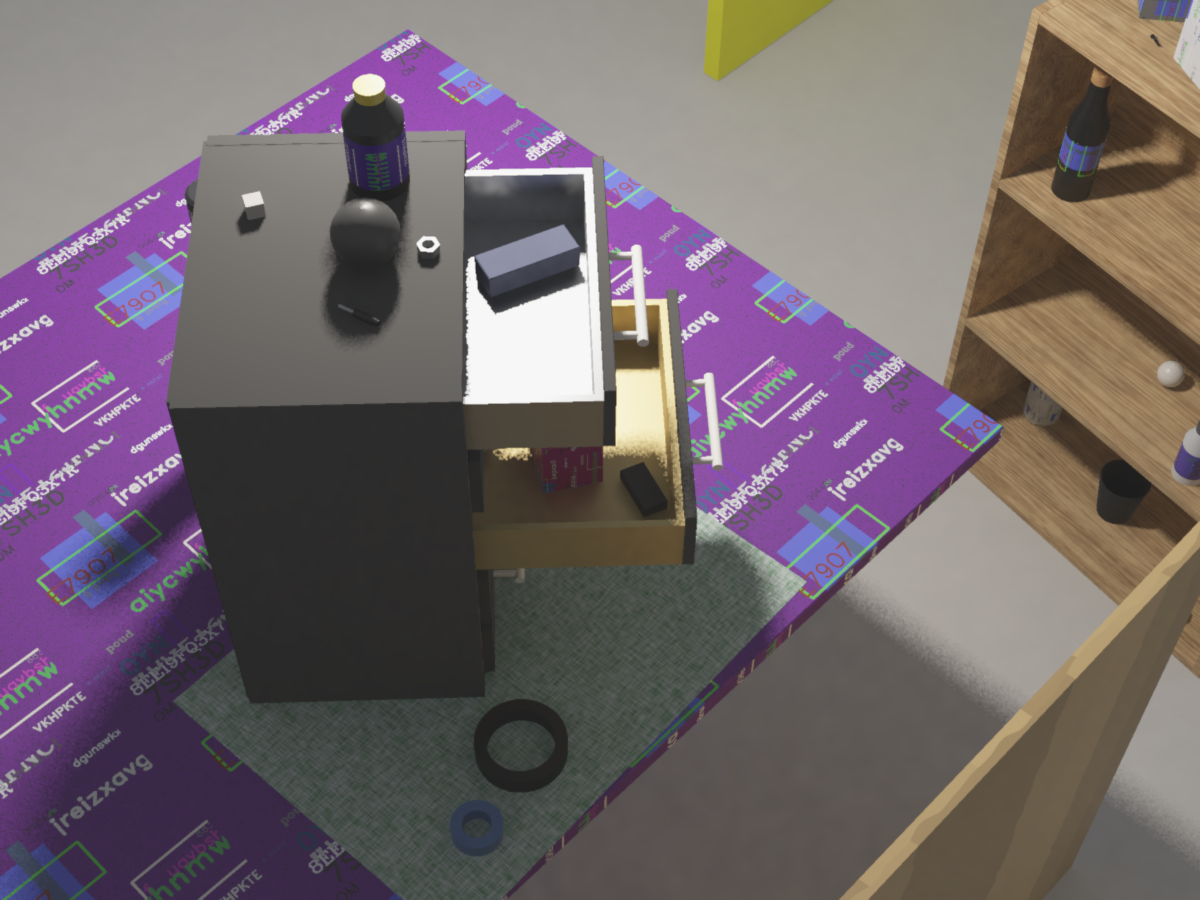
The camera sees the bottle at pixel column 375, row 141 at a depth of 1.75 metres.
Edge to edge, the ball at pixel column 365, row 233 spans 0.06 metres.
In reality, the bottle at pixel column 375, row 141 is 0.06 metres wide.
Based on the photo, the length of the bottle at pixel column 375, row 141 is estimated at 0.13 metres.
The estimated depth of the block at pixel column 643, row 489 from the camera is 1.94 metres.
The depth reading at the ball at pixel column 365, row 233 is 1.70 metres.
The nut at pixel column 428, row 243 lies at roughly 1.77 metres from the camera.
